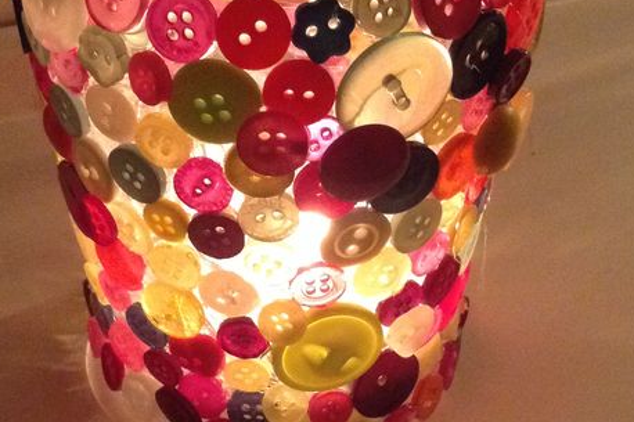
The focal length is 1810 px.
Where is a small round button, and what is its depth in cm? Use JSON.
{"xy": [396, 83], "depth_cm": 34.6}
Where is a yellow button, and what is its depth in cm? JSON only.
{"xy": [330, 349], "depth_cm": 37.4}
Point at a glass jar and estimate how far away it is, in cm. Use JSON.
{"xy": [280, 76], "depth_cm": 34.3}
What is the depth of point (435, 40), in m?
0.347
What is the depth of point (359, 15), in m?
0.342
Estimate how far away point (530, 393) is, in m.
0.422
